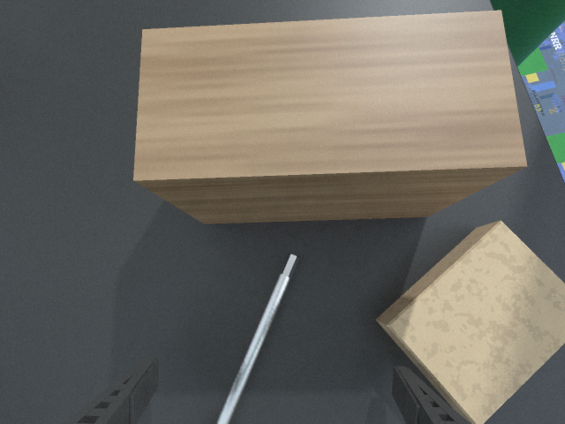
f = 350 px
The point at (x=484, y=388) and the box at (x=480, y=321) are 2.4cm apart.
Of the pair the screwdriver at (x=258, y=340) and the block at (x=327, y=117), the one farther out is the screwdriver.
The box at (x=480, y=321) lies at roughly 13.6cm from the camera.
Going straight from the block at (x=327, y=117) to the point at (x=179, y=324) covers 11.7cm.
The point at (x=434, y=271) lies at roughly 15.2cm from the camera.
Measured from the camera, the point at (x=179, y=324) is 16.2cm away.
